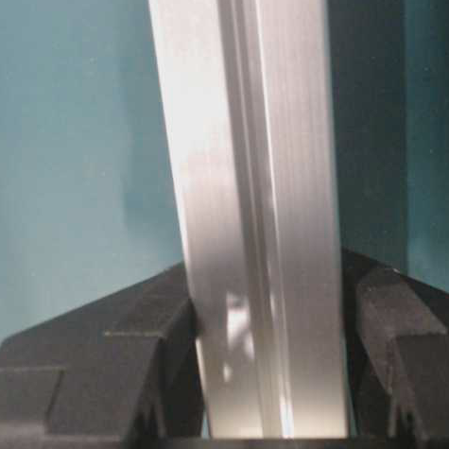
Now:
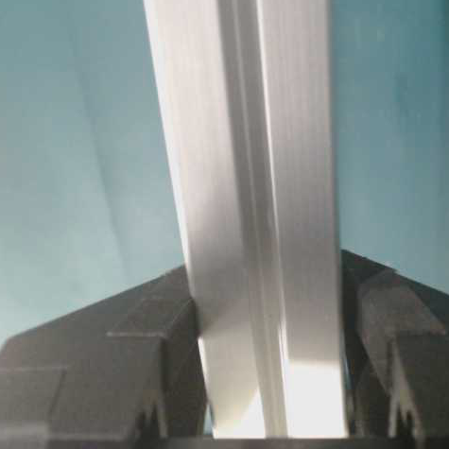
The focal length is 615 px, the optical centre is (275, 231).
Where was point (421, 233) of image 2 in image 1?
out of view
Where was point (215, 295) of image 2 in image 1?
moved
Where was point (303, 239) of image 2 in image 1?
moved
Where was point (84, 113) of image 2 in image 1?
out of view
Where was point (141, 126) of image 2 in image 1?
out of view
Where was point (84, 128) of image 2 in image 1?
out of view
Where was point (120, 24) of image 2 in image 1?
out of view
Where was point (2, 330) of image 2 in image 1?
out of view
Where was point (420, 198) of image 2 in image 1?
out of view
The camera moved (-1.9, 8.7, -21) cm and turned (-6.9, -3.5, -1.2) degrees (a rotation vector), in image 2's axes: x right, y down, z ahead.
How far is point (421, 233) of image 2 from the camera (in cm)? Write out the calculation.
In image 1: out of view, so can't triangulate
Depth by eye: about 41.9 cm
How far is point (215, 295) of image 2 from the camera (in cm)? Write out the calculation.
In image 1: it moved, so can't triangulate
Depth by eye: about 11.7 cm
